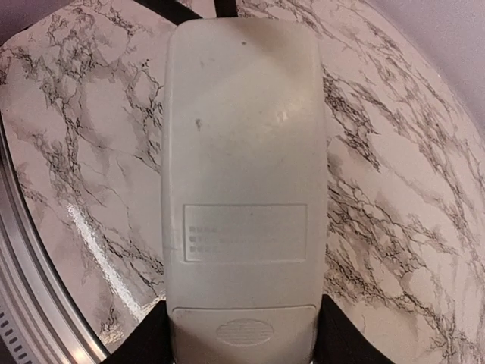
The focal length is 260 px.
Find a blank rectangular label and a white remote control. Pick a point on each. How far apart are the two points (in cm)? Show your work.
Blank rectangular label: pixel (223, 234), depth ≈ 7.7 cm
White remote control: pixel (245, 178), depth ≈ 7.7 cm
Difference in the image plane ≈ 1.8 cm
Depth difference = 7.7 − 7.7 = 0.0 cm
Straight-line distance = √(difference in the image plane² + depth difference²) = √(1.8² + 0.0²) = 1.8 cm
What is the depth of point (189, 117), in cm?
7.7
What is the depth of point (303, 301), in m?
0.077
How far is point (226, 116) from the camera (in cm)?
7.7
